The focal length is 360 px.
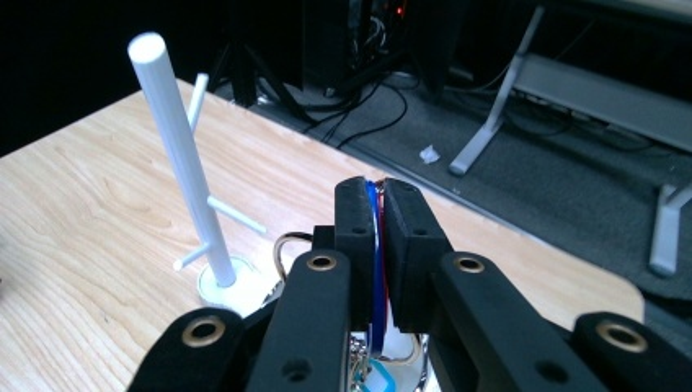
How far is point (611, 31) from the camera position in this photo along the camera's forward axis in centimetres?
134.6

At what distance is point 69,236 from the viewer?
0.420 meters

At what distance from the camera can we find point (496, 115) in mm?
1539

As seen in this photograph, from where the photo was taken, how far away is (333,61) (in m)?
1.619

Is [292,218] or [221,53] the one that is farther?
[221,53]

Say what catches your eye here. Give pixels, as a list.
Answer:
- ring [379, 289]

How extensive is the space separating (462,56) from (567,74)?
2.406 feet

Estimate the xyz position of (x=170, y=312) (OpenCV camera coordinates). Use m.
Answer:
(-0.178, 0.119, 0.359)

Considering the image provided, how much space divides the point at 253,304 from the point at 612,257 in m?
1.326

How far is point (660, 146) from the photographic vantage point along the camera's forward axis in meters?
1.591

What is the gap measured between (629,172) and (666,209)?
0.809ft

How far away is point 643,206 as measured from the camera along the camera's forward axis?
137.0 cm

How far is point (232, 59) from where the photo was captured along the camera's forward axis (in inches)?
60.50

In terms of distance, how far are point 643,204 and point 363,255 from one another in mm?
1739

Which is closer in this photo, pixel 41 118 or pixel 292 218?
pixel 292 218

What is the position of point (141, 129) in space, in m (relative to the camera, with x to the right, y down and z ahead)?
(-0.323, -0.104, 0.558)

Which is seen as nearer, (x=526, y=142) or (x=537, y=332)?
(x=537, y=332)

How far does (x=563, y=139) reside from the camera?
163.3 centimetres
